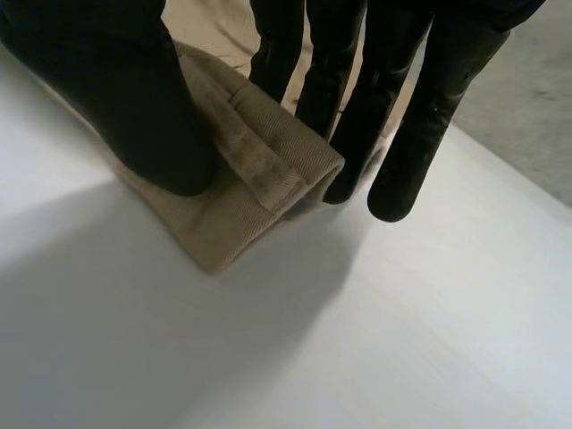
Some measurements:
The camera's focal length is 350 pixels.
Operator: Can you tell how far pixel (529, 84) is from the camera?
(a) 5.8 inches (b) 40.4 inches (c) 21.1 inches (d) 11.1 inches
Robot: c
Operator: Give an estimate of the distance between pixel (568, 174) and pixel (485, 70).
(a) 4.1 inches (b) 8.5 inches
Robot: b
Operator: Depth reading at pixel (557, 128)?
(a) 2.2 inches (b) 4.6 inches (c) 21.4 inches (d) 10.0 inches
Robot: c
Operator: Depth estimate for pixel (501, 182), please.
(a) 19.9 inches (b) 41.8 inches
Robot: a
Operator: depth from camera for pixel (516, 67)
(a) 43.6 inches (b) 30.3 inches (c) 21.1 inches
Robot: c
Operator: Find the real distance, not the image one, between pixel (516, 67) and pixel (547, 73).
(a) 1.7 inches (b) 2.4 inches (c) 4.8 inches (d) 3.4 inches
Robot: a
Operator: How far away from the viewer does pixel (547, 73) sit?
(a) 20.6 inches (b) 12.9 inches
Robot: a
